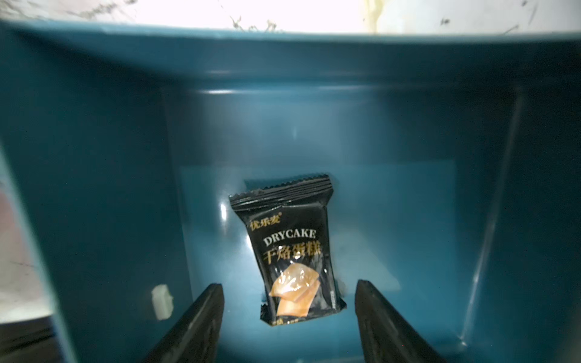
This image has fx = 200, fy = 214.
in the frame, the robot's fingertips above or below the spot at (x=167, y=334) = above
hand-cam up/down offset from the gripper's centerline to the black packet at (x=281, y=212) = up by 2.5 cm
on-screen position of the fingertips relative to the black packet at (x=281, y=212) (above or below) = below
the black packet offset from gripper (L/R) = left by 0.4 cm
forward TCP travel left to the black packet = 2.5 cm
